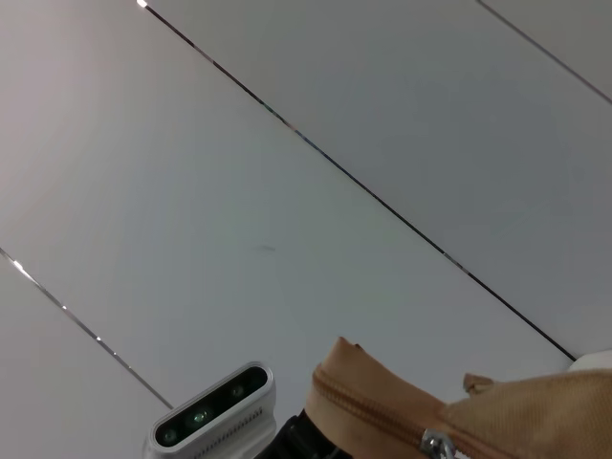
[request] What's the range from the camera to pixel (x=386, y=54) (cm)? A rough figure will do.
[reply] About 60 cm from the camera.
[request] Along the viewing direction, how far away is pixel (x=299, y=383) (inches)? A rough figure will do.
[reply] 30 in or so.
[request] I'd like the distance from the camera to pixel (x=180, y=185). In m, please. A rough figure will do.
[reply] 0.81 m, roughly.
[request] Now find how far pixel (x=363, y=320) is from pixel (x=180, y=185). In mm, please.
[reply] They're about 316 mm apart.
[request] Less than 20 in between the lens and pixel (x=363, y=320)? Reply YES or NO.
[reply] NO.
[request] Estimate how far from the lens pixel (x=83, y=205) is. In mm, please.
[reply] Around 793 mm.
